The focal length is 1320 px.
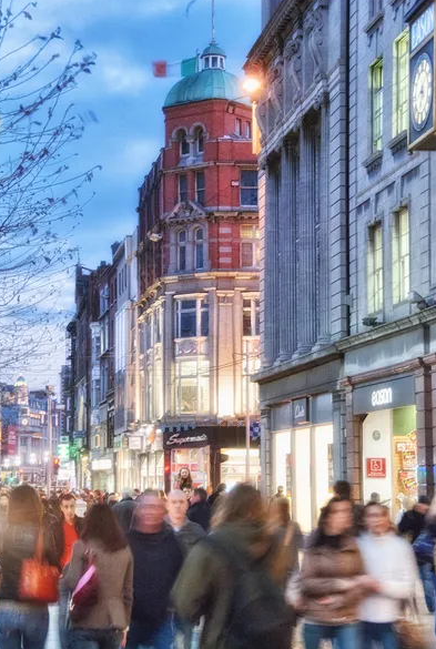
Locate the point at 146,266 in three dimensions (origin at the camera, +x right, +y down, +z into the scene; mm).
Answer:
(-4008, -3257, 74629)

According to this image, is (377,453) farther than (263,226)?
No

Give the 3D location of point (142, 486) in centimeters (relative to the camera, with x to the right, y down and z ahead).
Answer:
(-448, 963, 7855)

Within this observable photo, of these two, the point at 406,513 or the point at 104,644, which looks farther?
the point at 406,513

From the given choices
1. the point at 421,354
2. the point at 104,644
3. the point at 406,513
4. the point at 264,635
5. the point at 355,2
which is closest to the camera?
the point at 264,635

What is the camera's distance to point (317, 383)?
37842 millimetres

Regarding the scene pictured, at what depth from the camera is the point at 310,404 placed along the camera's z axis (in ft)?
128

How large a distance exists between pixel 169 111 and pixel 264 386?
28391 mm

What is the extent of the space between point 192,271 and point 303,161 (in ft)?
90.2

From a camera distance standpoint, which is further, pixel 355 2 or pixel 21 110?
pixel 355 2

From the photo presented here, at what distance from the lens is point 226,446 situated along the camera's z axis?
211ft

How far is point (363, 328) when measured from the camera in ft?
111

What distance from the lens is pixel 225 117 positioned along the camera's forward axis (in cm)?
6826

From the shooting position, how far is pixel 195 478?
58.6 m

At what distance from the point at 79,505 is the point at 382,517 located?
62.4ft

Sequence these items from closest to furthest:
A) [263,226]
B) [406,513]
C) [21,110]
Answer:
[21,110]
[406,513]
[263,226]

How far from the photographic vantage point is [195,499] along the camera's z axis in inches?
843

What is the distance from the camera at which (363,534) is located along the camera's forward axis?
12146 mm

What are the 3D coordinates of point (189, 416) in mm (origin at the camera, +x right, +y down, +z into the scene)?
(-1428, 4558, 65432)

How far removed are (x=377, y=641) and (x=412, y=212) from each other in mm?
20107

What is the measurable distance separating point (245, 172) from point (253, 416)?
42.7 feet

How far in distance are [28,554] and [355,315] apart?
24.6 metres

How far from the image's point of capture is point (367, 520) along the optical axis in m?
11.9
